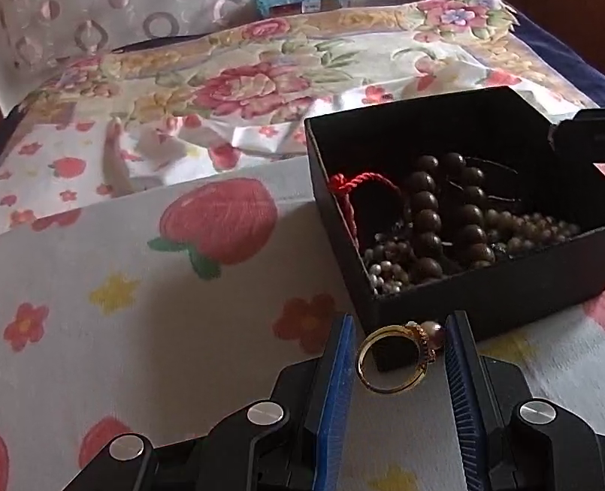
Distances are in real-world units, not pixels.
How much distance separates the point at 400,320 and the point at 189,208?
176 mm

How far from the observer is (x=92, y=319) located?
0.241 meters

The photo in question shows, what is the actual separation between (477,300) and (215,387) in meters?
0.122

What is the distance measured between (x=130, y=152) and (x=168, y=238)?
636 millimetres

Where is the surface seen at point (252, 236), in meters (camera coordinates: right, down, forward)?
(-0.029, -0.005, 0.270)

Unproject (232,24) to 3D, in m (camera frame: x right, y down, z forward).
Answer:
(-0.348, -0.964, 1.881)

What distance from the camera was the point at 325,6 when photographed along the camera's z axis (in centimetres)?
167.5

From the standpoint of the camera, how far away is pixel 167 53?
3.954ft

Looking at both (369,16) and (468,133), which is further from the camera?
(369,16)

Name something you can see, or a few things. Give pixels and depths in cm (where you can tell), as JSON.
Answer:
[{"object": "black open box", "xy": [582, 269], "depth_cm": 17.7}, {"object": "floral bedspread", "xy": [282, 74], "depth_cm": 105.2}, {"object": "red cord", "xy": [346, 185]}, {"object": "gold ring", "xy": [394, 359]}]

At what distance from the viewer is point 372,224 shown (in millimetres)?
256

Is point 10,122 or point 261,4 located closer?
point 10,122

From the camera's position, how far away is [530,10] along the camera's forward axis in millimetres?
1695

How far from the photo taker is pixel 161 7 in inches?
69.17

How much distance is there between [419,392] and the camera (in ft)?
0.617

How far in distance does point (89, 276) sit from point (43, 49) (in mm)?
2022

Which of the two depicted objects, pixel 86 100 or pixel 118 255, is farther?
pixel 86 100

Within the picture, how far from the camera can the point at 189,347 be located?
0.222 meters
